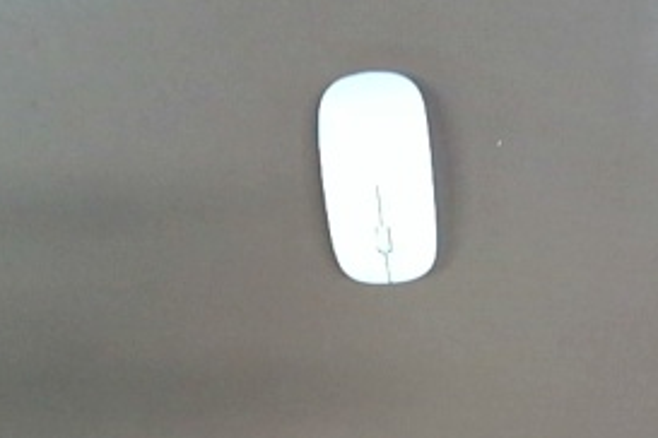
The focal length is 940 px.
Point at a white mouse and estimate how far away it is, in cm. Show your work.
Pixel: (374, 133)
Opposite edges: (368, 72), (386, 283)
Span in pixels = √((386 - 368)² + (283 - 72)²) = 212 px
Real span ≈ 11.2 cm
Depth = focal length × real span / span in pixels = 940 × 11.2 / 212 = 49.7 cm
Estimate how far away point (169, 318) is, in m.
0.534
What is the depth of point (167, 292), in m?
0.530
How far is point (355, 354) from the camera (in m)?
0.539
